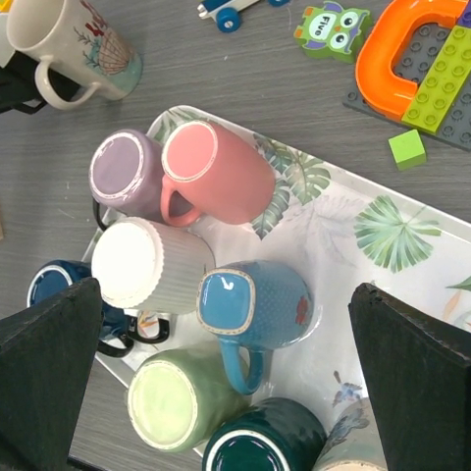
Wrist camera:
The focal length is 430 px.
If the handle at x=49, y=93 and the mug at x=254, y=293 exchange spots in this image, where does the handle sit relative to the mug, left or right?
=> right
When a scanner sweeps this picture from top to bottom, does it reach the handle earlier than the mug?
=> yes
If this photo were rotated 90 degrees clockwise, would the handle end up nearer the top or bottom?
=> top
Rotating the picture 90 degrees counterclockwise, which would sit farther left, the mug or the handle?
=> the handle
